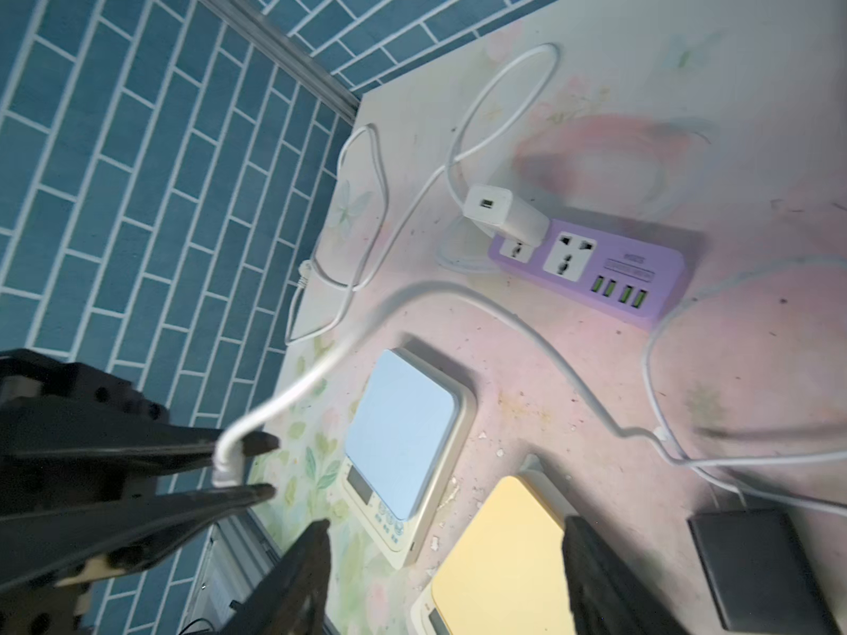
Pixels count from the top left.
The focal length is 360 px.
<question>If a scanner swept across the photo starting from its left edge, which would it reach first, the purple power strip or the black square charger block at <766, 591>?
A. the purple power strip
B. the black square charger block</question>
<answer>A.</answer>
<question>Should the camera pan right to bring the purple power strip to the centre of the shot?
A. no
B. yes</question>
<answer>B.</answer>
<question>If a detector's box slid from the black square charger block at <766, 591> onto the white plug by mistake, did it slide left or right?
A. left
B. right</question>
<answer>A.</answer>
<question>From the camera's view, which side of the gripper is the white plug not on, right or left?
A. left
B. right</question>
<answer>A.</answer>
<question>In standard image coordinates, where y grows downward, which of the black square charger block at <766, 591> or the white plug has the larger y value?
A. the white plug
B. the black square charger block</question>
<answer>B.</answer>
